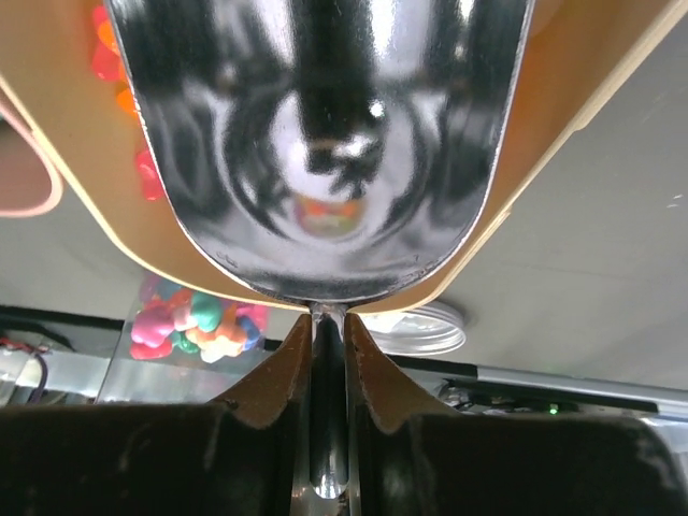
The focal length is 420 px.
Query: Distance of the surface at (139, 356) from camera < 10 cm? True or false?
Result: False.
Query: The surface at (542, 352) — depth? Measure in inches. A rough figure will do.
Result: Around 12 in.
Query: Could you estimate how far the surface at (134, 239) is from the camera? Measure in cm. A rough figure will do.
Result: About 13 cm from the camera.
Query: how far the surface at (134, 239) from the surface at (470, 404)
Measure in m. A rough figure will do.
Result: That's roughly 0.39 m.
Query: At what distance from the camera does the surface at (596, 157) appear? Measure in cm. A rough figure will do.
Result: That's 13 cm.
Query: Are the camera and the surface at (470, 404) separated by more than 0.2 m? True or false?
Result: True.
